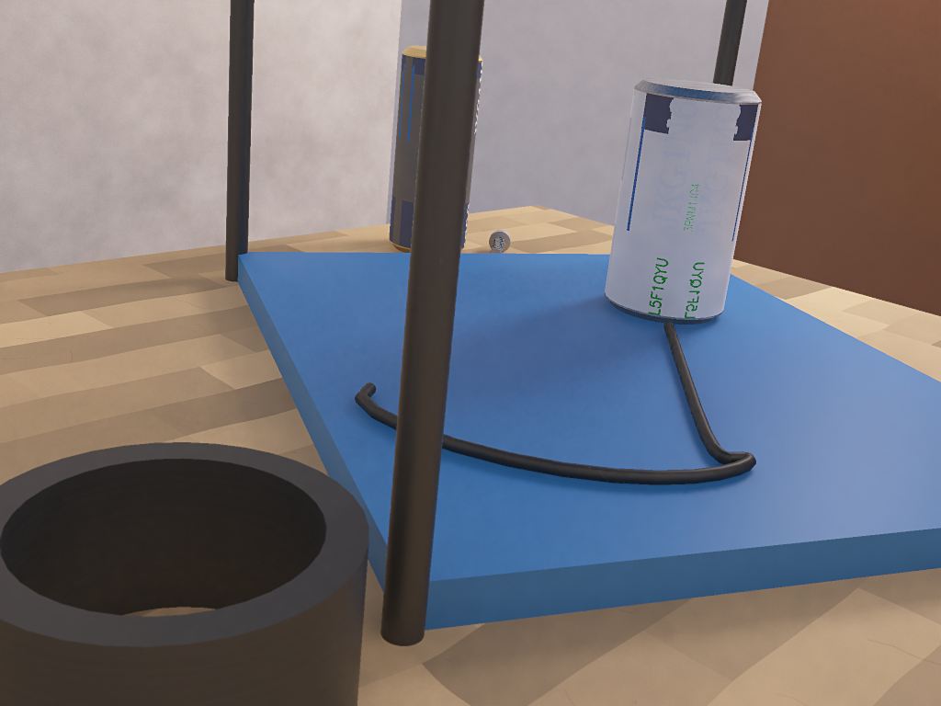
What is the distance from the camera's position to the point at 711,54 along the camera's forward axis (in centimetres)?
309.5

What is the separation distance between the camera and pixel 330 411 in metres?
0.41

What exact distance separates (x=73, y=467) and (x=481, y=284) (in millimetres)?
347

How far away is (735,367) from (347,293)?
0.20m

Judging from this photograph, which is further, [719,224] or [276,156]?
[276,156]

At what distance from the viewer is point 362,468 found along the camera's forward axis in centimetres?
36.8

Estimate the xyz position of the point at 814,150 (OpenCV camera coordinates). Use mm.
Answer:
(361, -213, 1110)

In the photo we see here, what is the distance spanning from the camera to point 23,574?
0.874 feet

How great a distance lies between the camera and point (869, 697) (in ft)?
0.98

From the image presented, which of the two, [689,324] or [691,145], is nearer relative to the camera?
[691,145]

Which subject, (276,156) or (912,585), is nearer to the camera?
(912,585)

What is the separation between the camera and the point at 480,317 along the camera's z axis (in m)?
0.54

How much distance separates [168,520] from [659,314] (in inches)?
12.94

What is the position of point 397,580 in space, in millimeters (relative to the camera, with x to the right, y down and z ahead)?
(-20, 63, 295)

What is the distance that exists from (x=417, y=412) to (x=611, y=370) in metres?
0.23

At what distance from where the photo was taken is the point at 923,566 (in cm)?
37.2

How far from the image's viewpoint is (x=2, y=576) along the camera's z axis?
23.1cm
